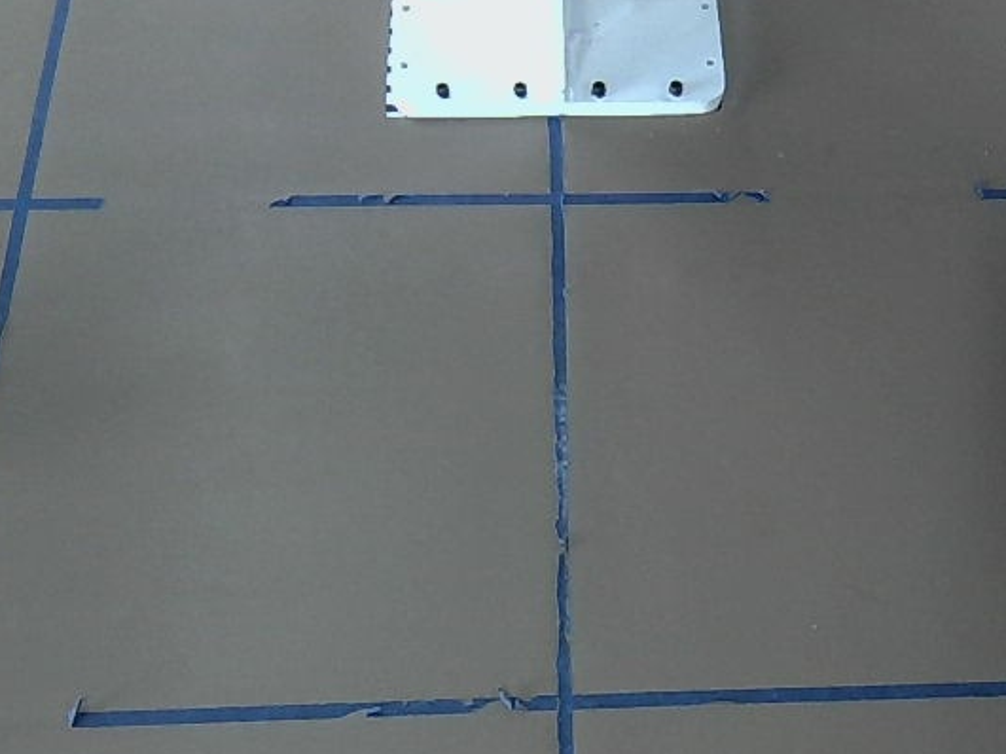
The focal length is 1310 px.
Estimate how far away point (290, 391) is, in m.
0.92
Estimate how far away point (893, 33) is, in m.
1.08
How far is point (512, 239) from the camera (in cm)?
97.5
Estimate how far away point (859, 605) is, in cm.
87.2
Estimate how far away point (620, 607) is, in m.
0.86
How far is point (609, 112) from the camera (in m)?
1.03
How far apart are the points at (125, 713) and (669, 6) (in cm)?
68.8
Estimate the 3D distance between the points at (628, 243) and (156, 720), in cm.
47.4
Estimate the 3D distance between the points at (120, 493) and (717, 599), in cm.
40.7
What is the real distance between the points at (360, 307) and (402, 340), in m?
0.04
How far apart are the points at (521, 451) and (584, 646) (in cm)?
15.3
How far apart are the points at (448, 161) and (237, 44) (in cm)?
21.0
